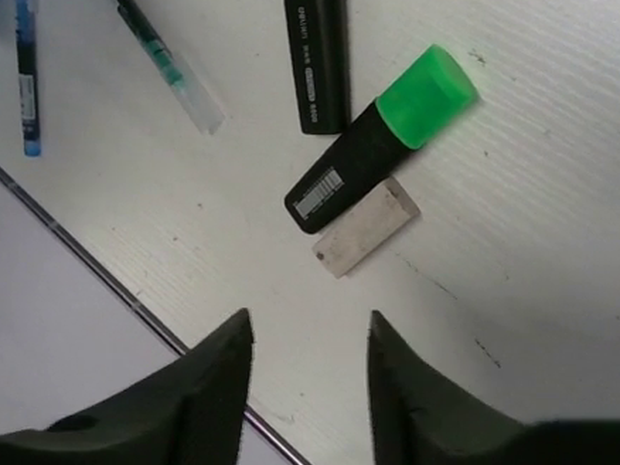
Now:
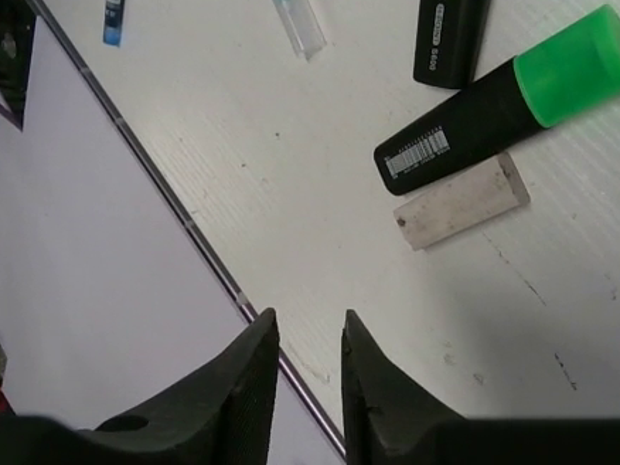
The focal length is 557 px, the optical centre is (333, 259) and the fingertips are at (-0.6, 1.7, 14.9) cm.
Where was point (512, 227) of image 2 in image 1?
[412, 238]
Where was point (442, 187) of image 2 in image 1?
[346, 218]
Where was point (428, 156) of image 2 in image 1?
[328, 194]
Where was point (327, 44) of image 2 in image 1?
[226, 118]
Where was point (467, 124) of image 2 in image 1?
[353, 160]
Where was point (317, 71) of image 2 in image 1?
[222, 143]
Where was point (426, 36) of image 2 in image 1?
[304, 95]
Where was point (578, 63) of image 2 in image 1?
[424, 93]
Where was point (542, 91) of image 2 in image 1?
[404, 121]
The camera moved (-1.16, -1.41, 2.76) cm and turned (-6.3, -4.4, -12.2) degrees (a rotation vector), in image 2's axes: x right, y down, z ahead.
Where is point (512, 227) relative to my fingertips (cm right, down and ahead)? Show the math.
In image 1: (412, 238)
Lens distortion: small
With the camera's turn undone = (412, 238) rotated by (6.3, 4.4, 12.2) degrees = (466, 198)
Parallax in x = 466 − 512 = -46 px
Pixels from centre = 466 − 333 = 133 px
Depth = (focal length × move right − pixels from centre × move ahead) ÷ parallax = (557 × (-1.16) − 133 × 2.76) ÷ (-46) = (-646.12 − 367.08) ÷ (-46) = -1013.2 ÷ (-46) = 22.0 cm
Right of the camera = (x − centre x) × depth ÷ focal length = (512 − 333) × 22.0 ÷ 557 = 7.1 cm
Down from the camera = (y − centre y) × depth ÷ focal length = (227 − 259) × 22.0 ÷ 557 = -1.3 cm
Offset = (right, down, depth) − fingertips = (7.1, -1.3, 22.0) − (-0.6, 1.7, 14.9) = (7.7, -3.0, 7.1) cm
Is that point where the fingertips would close? no
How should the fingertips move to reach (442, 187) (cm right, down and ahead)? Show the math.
In image 1: (346, 218)
Lens distortion: small
With the camera's turn undone = (346, 218) rotated by (6.3, 4.4, 12.2) degrees = (404, 164)
Parallax in x = 404 − 442 = -38 px
Pixels from centre = 404 − 333 = 71 px
Depth = (focal length × move right − pixels from centre × move ahead) ÷ parallax = (557 × (-1.16) − 71 × 2.76) ÷ (-38) = (-646.12 − 195.96) ÷ (-38) = -842.08 ÷ (-38) = 22.2 cm
Right of the camera = (x − centre x) × depth ÷ focal length = (442 − 333) × 22.2 ÷ 557 = 4.3 cm
Down from the camera = (y − centre y) × depth ÷ focal length = (187 − 259) × 22.2 ÷ 557 = -2.9 cm
Offset = (right, down, depth) − fingertips = (4.3, -2.9, 22.2) − (-0.6, 1.7, 14.9) = (4.9, -4.6, 7.3) cm
Is that point where the fingertips would close? no
